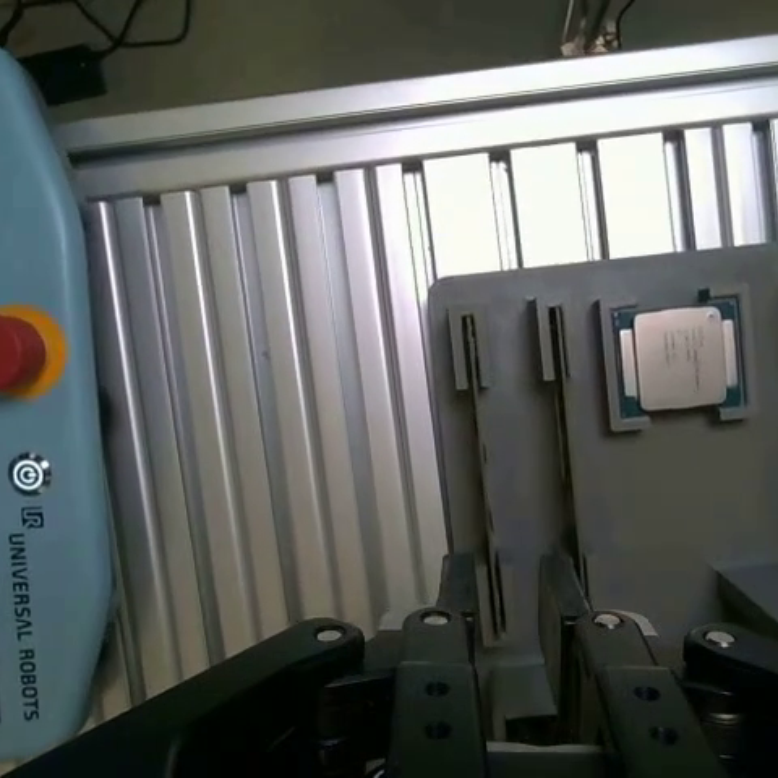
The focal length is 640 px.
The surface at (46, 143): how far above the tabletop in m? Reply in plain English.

Relative to the tabletop, the height of the surface at (46, 143) is 0.044m.

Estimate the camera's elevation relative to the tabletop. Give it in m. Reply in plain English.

The camera is 0.294m above the tabletop.

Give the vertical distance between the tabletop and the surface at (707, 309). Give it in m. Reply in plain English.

Measured up from the tabletop, the surface at (707, 309) is at 0.019m.

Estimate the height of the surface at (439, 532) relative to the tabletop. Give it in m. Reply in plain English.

The surface at (439, 532) is 0.000m above the tabletop.

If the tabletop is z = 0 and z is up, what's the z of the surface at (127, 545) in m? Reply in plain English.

The surface at (127, 545) is 0.000m above the tabletop.

